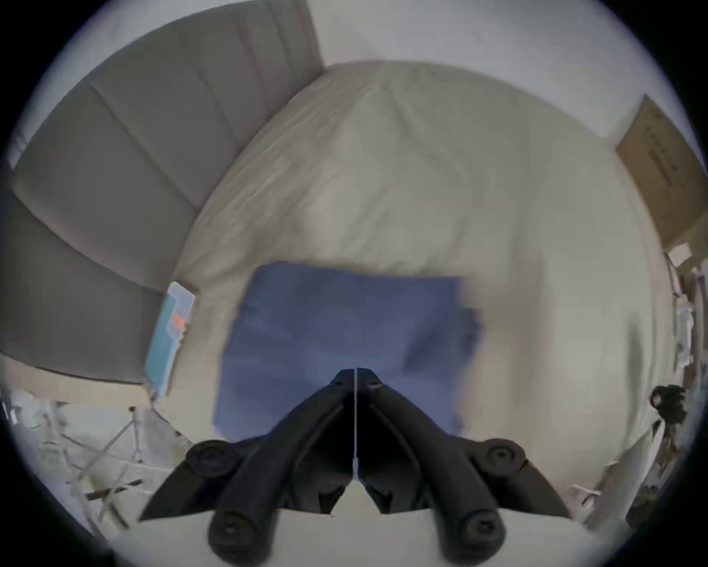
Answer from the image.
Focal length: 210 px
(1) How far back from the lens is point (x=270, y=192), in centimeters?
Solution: 28.4cm
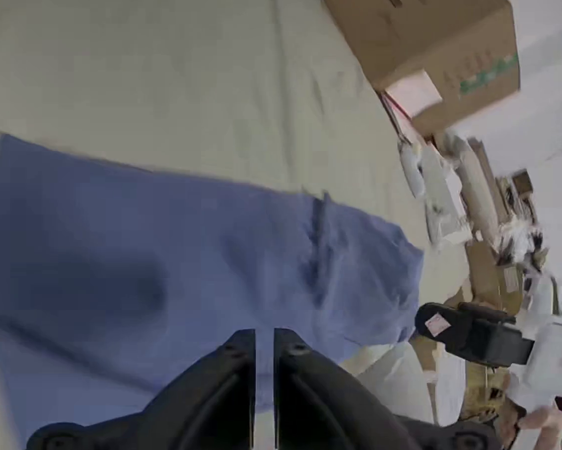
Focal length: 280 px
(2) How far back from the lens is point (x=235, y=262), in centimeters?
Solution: 20.0cm
